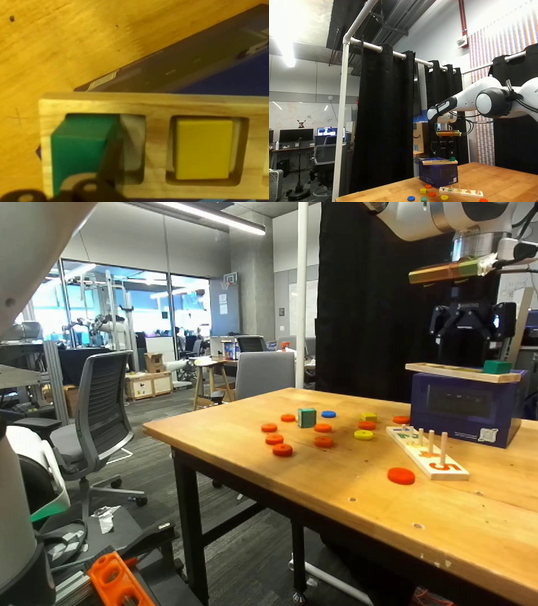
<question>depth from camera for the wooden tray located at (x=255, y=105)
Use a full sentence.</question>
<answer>The z-distance from the camera to the wooden tray located at (x=255, y=105) is 16.4 centimeters.</answer>
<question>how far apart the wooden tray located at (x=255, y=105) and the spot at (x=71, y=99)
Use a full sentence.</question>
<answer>Measured point to point, the wooden tray located at (x=255, y=105) and the spot at (x=71, y=99) are 8.5 centimeters apart.</answer>
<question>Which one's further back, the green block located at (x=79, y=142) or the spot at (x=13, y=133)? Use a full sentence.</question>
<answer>Between the green block located at (x=79, y=142) and the spot at (x=13, y=133), the one lying at greater depth is the spot at (x=13, y=133).</answer>
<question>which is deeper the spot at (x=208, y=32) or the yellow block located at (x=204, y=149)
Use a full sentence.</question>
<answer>Seen from the camera, of the spot at (x=208, y=32) and the yellow block located at (x=204, y=149) the further one is the spot at (x=208, y=32).</answer>
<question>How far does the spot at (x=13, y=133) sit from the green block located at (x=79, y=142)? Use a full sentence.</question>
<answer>distance from the green block located at (x=79, y=142) to the spot at (x=13, y=133) is roughly 19.0 centimeters</answer>
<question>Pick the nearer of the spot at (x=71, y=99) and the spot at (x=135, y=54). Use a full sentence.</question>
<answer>Between the spot at (x=71, y=99) and the spot at (x=135, y=54), the one that comes first in depth is the spot at (x=71, y=99).</answer>
